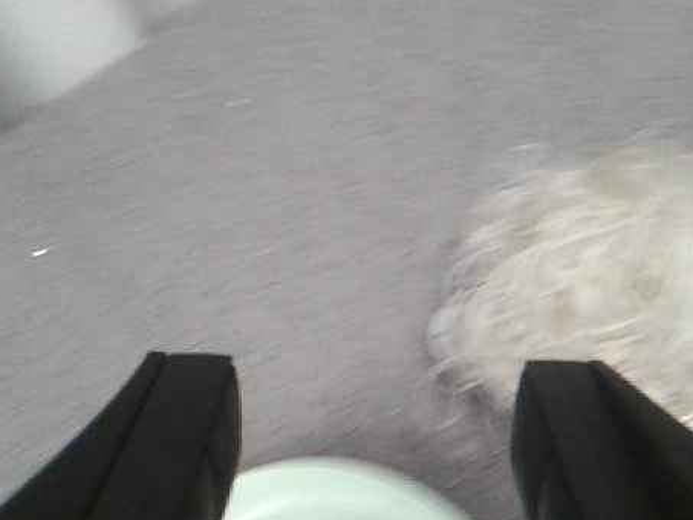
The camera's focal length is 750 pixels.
Q: I need to know which of the spot at (430, 413) and the spot at (632, 87) is farther from the camera.
[A] the spot at (430, 413) [B] the spot at (632, 87)
A: [B]
Q: Compute the norm of the vector from the spot at (419, 83) to the spot at (430, 413).
[A] 4.6 inches [B] 2.4 inches [C] 16.7 inches [D] 8.8 inches
A: [D]
Q: Find the depth of the spot at (303, 372).
[A] 36.6 inches [B] 57.1 inches [C] 23.5 inches [D] 15.0 inches
A: [D]
Q: Quick one: depth of the spot at (615, 126)?
[A] 78.3 inches [B] 36.8 inches [C] 166.7 inches [D] 17.3 inches
A: [D]
Q: Not the pixel distance, the real one: how far is the spot at (615, 126) from the spot at (678, 89)?
[A] 3.5 inches [B] 1.9 inches
A: [B]
